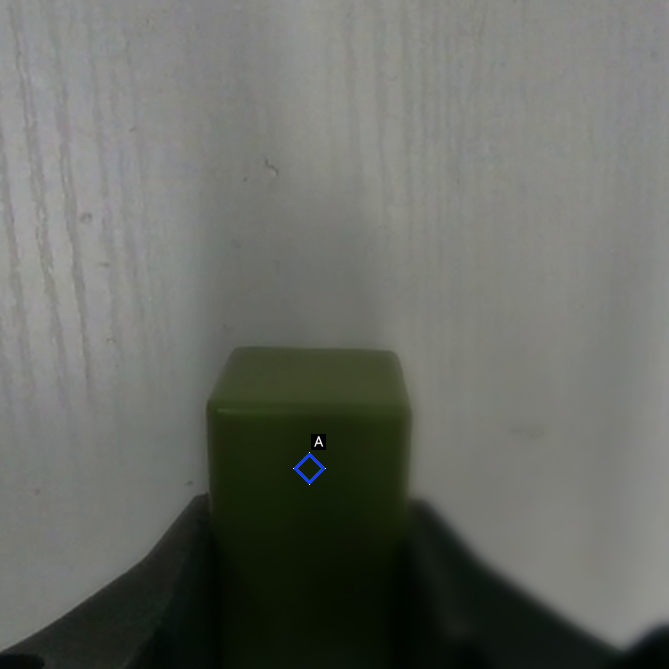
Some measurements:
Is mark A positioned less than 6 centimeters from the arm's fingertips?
Yes
